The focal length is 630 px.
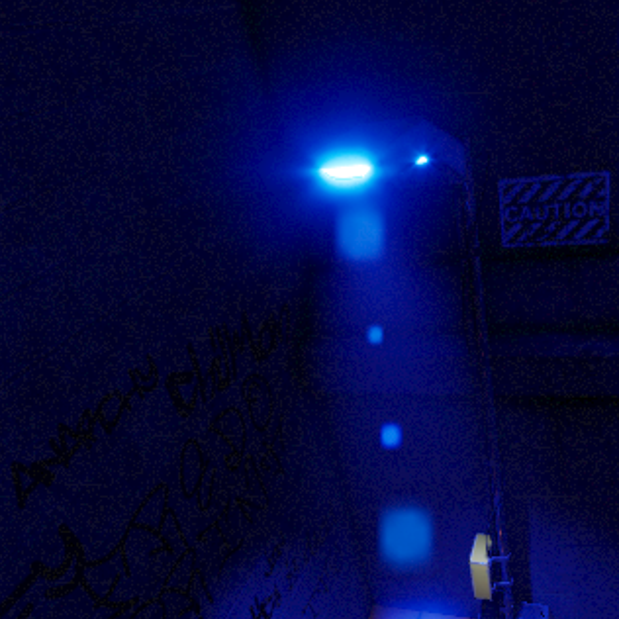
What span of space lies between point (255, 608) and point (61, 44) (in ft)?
14.3

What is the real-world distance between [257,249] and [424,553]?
160 inches

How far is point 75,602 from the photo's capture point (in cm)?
358

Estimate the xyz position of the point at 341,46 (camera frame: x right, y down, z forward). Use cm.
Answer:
(31, -211, 539)

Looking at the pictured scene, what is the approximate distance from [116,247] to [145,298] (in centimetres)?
38

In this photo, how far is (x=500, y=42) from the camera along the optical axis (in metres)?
4.88

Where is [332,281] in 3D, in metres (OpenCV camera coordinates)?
(0.26, -0.25, 6.29)

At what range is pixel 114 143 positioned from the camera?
411 centimetres

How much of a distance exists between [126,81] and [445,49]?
243cm

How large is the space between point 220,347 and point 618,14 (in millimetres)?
3785

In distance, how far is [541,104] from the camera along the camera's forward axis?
494 centimetres

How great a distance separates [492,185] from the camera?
5347 millimetres

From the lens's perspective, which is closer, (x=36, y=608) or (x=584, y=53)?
(x=36, y=608)

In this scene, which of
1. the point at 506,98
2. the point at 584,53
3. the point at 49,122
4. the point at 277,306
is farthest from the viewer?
the point at 277,306

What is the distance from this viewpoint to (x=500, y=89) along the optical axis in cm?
502

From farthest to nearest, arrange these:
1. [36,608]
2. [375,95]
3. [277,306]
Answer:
[277,306]
[375,95]
[36,608]

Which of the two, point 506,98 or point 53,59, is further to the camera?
point 506,98

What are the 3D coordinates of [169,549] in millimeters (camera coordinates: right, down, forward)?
(-946, 1674, 4312)

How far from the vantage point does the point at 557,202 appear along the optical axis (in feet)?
17.0

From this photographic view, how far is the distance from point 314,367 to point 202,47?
281 cm

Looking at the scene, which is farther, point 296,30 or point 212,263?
point 296,30

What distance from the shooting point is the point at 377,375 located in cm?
580

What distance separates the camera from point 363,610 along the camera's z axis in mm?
7441
